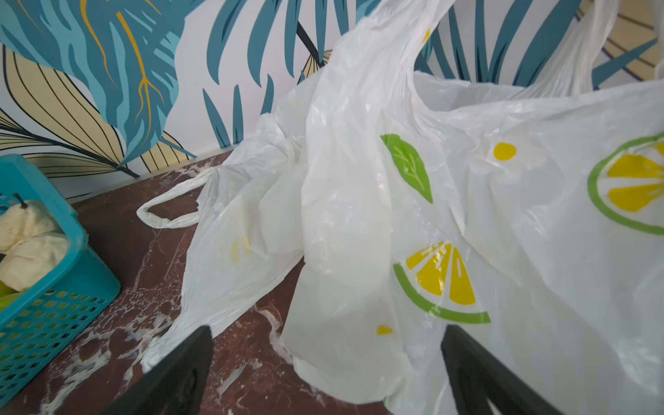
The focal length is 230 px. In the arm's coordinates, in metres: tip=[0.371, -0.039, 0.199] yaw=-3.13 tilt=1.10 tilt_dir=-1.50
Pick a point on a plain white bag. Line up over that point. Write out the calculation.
Plain white bag: at (243, 222)
Where the gripper would land: (345, 368)
Gap right in the picture ≈ -0.072 m
Gap up in the picture ≈ 0.082 m
Picture right, in the arm's axes = (cos(yaw), sin(yaw)) = (cos(-3.13), sin(-3.13)) = (-1.000, -0.012)
Picture up, in the arm's axes = (-sin(yaw), cos(yaw)) = (0.012, -1.000)
Move = gap right · picture right + gap up · picture up = -0.072 · (-1.000, -0.012) + 0.082 · (0.012, -1.000) = (0.073, -0.081) m
Goal = tip + move = (0.371, -0.039) + (0.073, -0.081) = (0.444, -0.120) m
Length of the move = √(0.073² + (-0.081)²) = 0.109 m
Lined up to begin with (within 0.02 m)? 0.109 ≥ 0.02, so no
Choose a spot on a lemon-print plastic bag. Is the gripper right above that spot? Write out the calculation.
Lemon-print plastic bag: at (503, 215)
Where the gripper would land: (345, 368)
Gap right in the picture ≈ 0.109 m
Gap up in the picture ≈ 0.069 m
Picture right, in the arm's axes = (cos(yaw), sin(yaw)) = (cos(-3.13), sin(-3.13)) = (-1.000, -0.012)
Picture up, in the arm's axes = (-sin(yaw), cos(yaw)) = (0.012, -1.000)
Move = gap right · picture right + gap up · picture up = 0.109 · (-1.000, -0.012) + 0.069 · (0.012, -1.000) = (-0.108, -0.070) m
Goal = tip + move = (0.371, -0.039) + (-0.108, -0.070) = (0.263, -0.109) m
Length of the move = √((-0.108)² + (-0.070)²) = 0.129 m
Lined up (within 0.02 m)? 0.129 ≥ 0.02, so no
